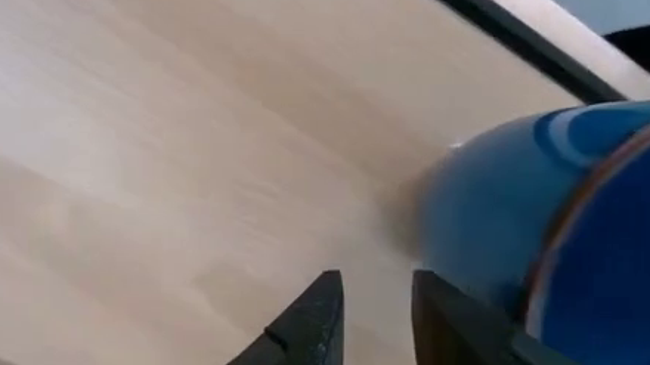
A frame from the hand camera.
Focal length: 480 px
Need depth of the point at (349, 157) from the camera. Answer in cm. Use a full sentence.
The distance between the lens and the point at (349, 157) is 18.2 cm.
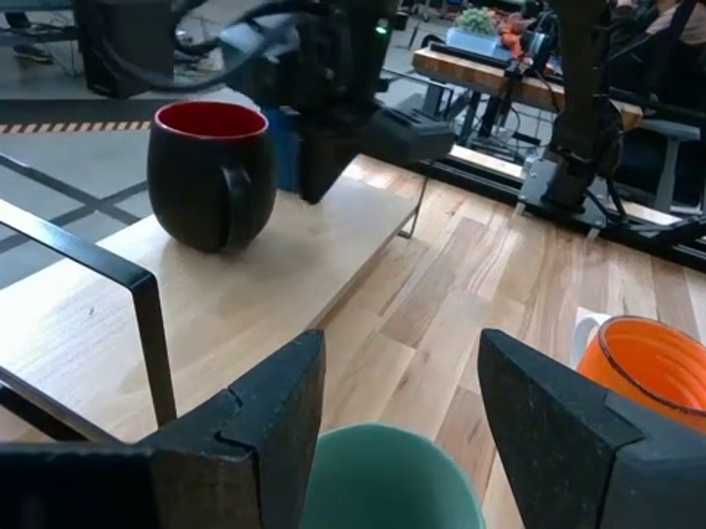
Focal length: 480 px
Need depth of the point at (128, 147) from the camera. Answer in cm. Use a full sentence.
The distance between the lens and the point at (128, 147) is 267.3 cm.
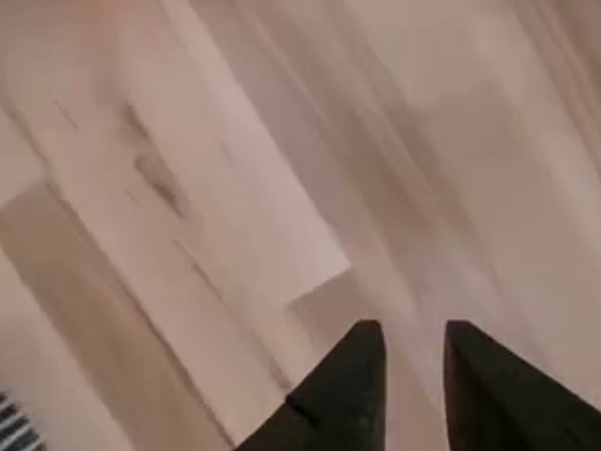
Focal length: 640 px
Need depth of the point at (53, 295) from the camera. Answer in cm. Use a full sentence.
The distance between the lens and the point at (53, 295) is 29.2 cm.
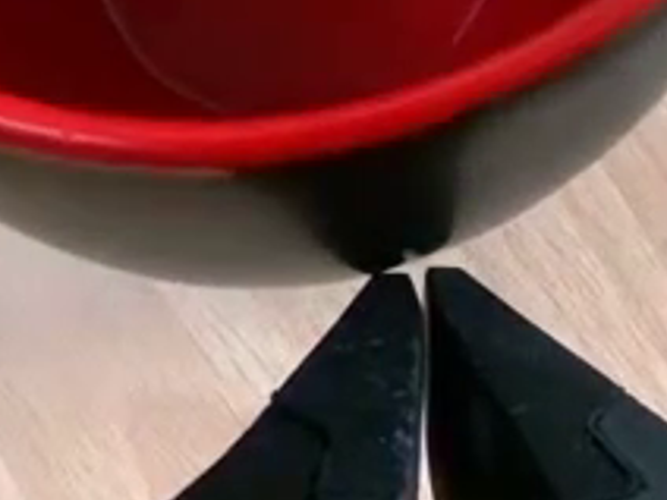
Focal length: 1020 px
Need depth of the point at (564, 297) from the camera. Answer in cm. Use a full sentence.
The distance between the lens and the point at (564, 297) is 16.4 cm.
